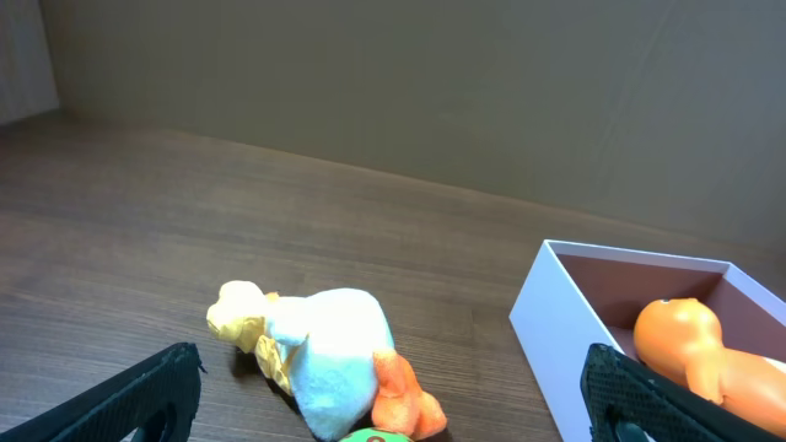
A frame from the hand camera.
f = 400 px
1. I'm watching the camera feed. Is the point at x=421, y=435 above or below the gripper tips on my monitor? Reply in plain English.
In the photo, the point at x=421, y=435 is below the gripper tips.
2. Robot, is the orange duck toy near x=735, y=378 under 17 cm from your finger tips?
no
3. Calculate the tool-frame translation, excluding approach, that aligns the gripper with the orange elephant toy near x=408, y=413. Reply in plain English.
The in-plane displacement from the gripper axis to the orange elephant toy near x=408, y=413 amounts to 0.009 m right and 0.138 m down.
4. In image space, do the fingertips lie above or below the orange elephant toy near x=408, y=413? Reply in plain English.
The fingertips appear above the orange elephant toy near x=408, y=413 in the image.
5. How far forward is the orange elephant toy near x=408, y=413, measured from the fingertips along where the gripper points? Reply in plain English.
Along the tool axis, the orange elephant toy near x=408, y=413 sits beyond the tool tip by 0.095 m.
